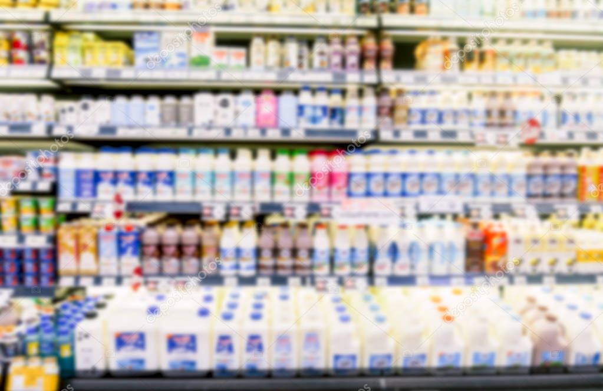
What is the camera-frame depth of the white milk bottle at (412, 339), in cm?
269.3
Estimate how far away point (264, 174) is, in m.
2.70
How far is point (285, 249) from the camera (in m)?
2.71
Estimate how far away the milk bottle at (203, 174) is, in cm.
269.3
